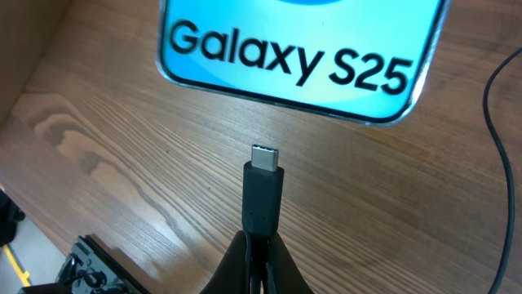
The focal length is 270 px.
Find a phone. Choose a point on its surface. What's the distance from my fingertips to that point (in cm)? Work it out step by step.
Where the fingertips would meet: pixel (257, 243), depth ≈ 9.5 cm
Phone: pixel (327, 57), depth ≈ 7.1 cm
Ahead = object depth − fingertip depth = 7.1 − 9.5 = -2.4 cm
Right of the fingertips ≈ 1.9 cm
Down from the fingertips ≈ -5.9 cm
Total distance = √(ahead² + right² + down²) = √((-2.4)² + 1.9² + (-5.9)²) = 6.6 cm
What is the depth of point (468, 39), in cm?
33.6
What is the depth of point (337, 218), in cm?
33.9
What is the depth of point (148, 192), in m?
0.443
